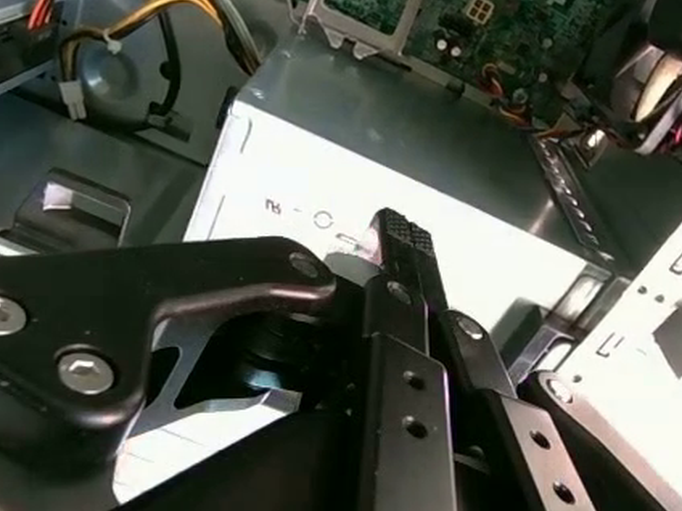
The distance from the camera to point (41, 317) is 7.6 cm.
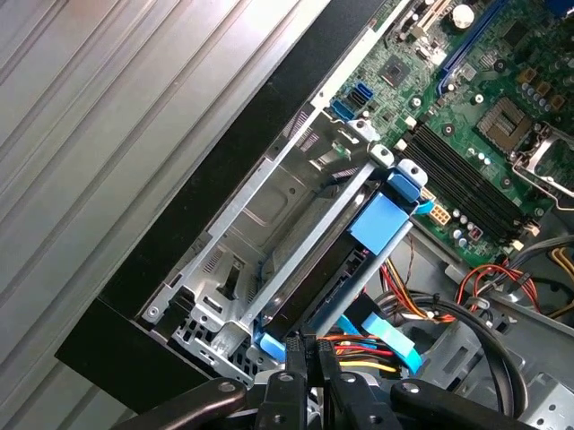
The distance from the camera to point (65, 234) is 32.7 cm.
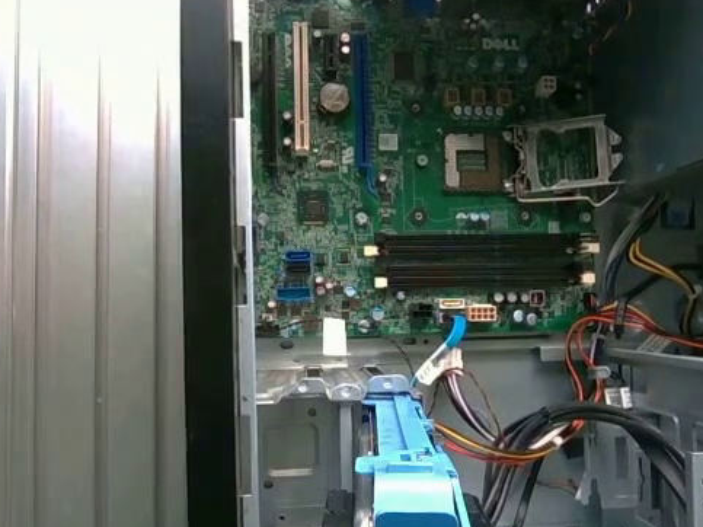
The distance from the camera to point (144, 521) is 38.4 cm.
